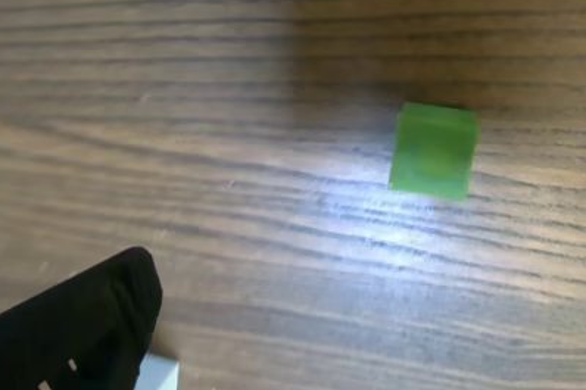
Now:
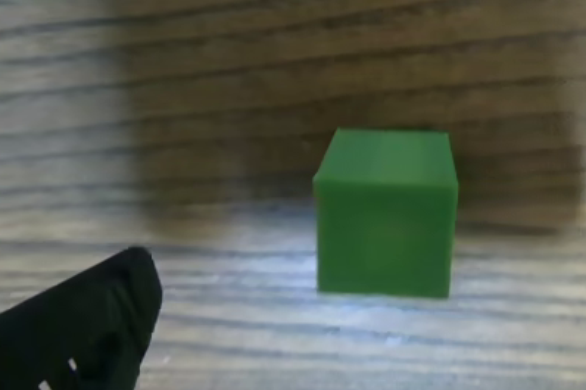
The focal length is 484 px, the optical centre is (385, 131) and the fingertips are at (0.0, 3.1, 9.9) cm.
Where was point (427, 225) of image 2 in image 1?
[457, 154]
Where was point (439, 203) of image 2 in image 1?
[467, 141]
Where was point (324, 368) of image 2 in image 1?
[369, 273]
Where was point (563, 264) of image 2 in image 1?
[539, 210]
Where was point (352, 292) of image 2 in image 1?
[410, 190]
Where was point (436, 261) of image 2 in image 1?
[460, 177]
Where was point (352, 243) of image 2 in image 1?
[414, 158]
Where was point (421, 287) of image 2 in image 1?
[450, 192]
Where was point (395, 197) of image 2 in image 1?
[442, 132]
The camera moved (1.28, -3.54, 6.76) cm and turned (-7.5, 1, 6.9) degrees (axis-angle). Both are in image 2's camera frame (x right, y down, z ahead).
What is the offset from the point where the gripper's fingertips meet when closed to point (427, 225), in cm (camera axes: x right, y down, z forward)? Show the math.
Same point in image 1: (457, 154)
Lens distortion: small
Without the rotation = (457, 154) rotated by (7.5, -1, -6.9) degrees = (447, 82)
Disparity in y = 82 - 225 = -143 px
Pixels from centre = 82 - 131 = -49 px
Depth = (focal length · move down - pixels from centre · move ahead) / disparity = (484 · (-3.54) - (-49) · 6.76) / (-143) = (-1713.36 - (-331.24)) / (-143) = -1382.12 / (-143) = 9.7 cm
Right of the camera = (x - centre x) · depth / focal length = (427 - 385) · 9.7 / 484 = 0.8 cm
Down from the camera = (y - centre y) · depth / focal length = (225 - 131) · 9.7 / 484 = 1.9 cm
Offset = (right, down, depth) - fingertips = (0.8, 1.9, 9.7) - (0.0, 3.1, 9.9) = (0.8, -1.2, -0.2) cm
Would closing now pinch that exact spot? maybe
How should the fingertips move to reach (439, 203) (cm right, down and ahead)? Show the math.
Same point in image 1: (467, 141)
Lens distortion: small
Without the rotation = (467, 141) rotated by (7.5, -1, -6.9) degrees = (456, 68)
Disparity in y = 68 - 203 = -135 px
Pixels from centre = 68 - 131 = -63 px
Depth = (focal length · move down - pixels from centre · move ahead) / disparity = (484 · (-3.54) - (-63) · 6.76) / (-135) = (-1713.36 - (-425.88)) / (-135) = -1287.48 / (-135) = 9.5 cm
Right of the camera = (x - centre x) · depth / focal length = (439 - 385) · 9.5 / 484 = 1.1 cm
Down from the camera = (y - centre y) · depth / focal length = (203 - 131) · 9.5 / 484 = 1.4 cm
Offset = (right, down, depth) - fingertips = (1.1, 1.4, 9.5) - (0.0, 3.1, 9.9) = (1.1, -1.7, -0.4) cm
Would closing now pinch that exact spot? maybe
